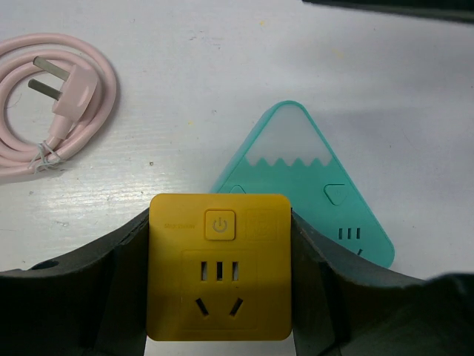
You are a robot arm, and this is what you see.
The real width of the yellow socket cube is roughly 6 cm.
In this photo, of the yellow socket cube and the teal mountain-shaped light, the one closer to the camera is the yellow socket cube.
